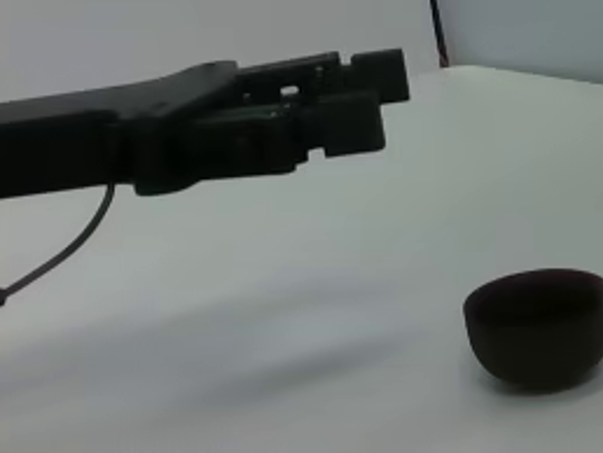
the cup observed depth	47.6 centimetres
